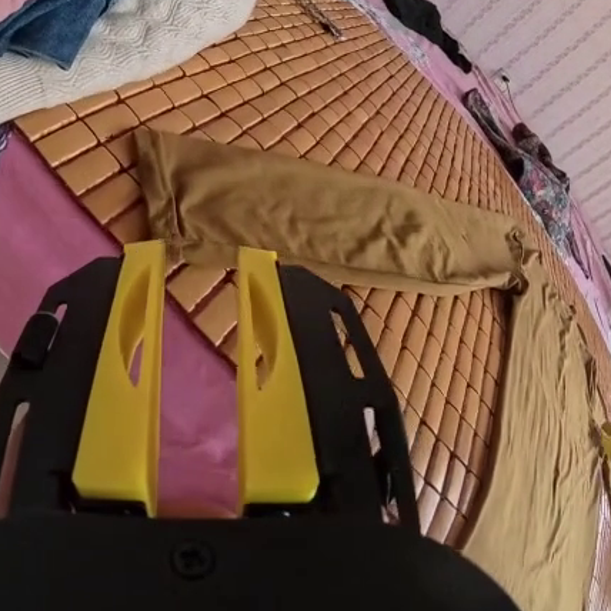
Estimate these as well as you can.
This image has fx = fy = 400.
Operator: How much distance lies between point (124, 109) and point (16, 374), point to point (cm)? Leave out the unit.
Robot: 24.2
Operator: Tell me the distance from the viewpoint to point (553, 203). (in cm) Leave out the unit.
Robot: 91.8
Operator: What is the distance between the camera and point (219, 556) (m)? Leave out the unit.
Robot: 0.051
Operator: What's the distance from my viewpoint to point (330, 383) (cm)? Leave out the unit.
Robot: 8.6
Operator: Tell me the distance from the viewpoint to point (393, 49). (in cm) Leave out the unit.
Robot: 75.8
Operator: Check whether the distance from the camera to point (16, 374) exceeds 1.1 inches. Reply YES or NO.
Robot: YES
